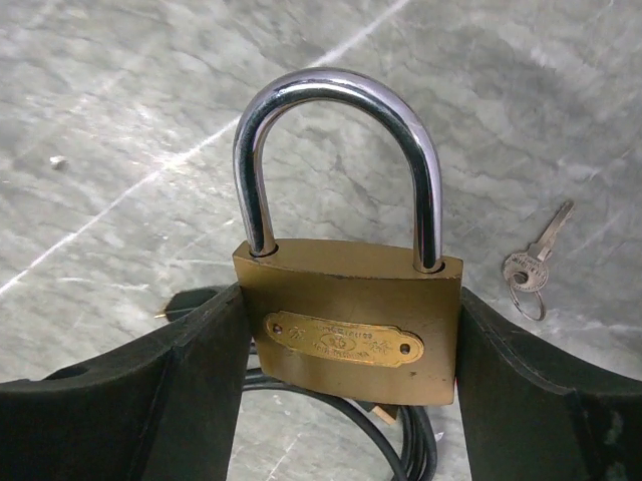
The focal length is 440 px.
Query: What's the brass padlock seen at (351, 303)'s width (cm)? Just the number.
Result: 5.4
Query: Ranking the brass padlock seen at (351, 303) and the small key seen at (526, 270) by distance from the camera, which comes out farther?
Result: small key
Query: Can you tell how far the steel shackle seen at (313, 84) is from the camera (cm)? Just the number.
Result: 9.9
